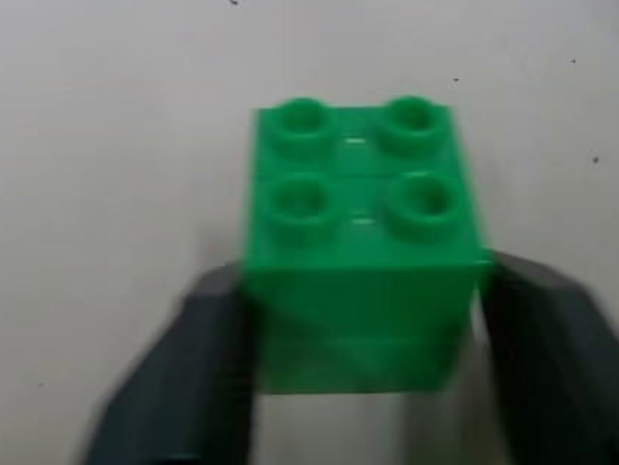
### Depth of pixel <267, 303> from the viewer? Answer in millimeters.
approx. 84 mm

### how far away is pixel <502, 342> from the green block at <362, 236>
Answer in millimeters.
approx. 28 mm

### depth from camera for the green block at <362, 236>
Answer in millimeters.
approx. 81 mm

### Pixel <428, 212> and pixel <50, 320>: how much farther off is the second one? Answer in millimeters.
approx. 24 mm

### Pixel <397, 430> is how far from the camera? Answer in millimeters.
approx. 91 mm

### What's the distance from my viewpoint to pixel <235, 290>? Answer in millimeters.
approx. 82 mm

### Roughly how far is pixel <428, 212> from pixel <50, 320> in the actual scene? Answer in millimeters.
approx. 73 mm

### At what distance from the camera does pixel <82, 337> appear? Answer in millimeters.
approx. 106 mm

